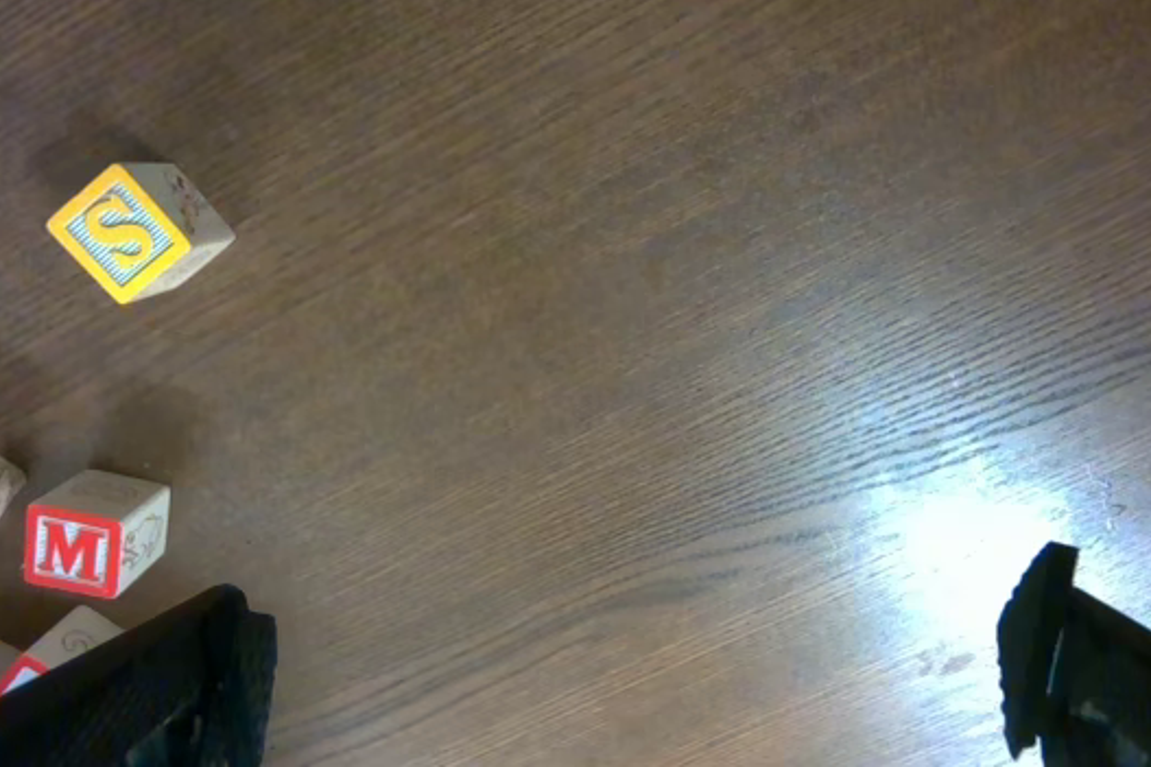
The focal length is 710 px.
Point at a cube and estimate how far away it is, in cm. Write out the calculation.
Pixel: (97, 523)
Endpoints: (84, 592), (107, 472)
Apparent size = sqrt((107 - 84)**2 + (592 - 472)**2) = 122 px
Physical size ~ 4.2 cm
Depth = focal length * physical size / apparent size = 710 * 4.2 / 122 = 24.4 cm
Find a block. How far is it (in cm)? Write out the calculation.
Pixel: (140, 228)
Endpoints: (90, 272), (193, 184)
Apparent size = sqrt((193 - 90)**2 + (272 - 184)**2) = 135 px
Physical size ~ 4.1 cm
Depth = focal length * physical size / apparent size = 710 * 4.1 / 135 = 21.6 cm
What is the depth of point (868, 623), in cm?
29.3
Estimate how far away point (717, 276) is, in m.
0.249
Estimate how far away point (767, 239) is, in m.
0.246
